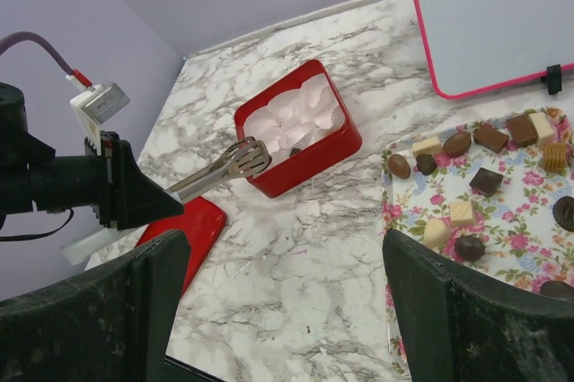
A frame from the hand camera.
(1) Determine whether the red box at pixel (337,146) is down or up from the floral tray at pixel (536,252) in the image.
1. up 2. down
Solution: 1. up
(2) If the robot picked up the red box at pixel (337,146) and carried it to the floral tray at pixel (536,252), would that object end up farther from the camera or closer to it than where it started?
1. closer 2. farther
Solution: 1. closer
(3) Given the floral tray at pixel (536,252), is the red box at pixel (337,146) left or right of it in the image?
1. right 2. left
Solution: 2. left
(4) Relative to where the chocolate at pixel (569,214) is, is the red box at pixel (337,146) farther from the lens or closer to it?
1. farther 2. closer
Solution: 1. farther
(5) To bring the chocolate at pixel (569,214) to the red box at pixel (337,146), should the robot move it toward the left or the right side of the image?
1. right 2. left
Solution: 2. left
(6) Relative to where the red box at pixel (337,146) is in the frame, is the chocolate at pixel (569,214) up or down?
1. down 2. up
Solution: 1. down
